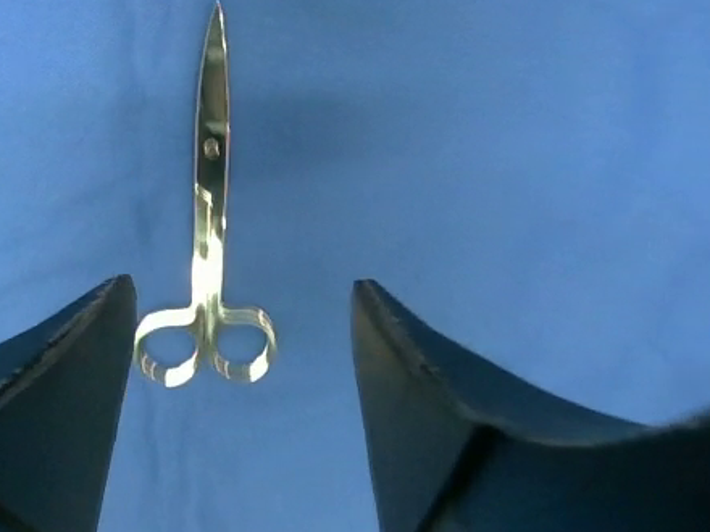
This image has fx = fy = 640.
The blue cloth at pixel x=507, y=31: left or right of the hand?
right
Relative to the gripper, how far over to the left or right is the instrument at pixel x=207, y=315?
left 1.8 cm
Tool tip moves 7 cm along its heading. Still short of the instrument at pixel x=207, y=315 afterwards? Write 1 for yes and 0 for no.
0
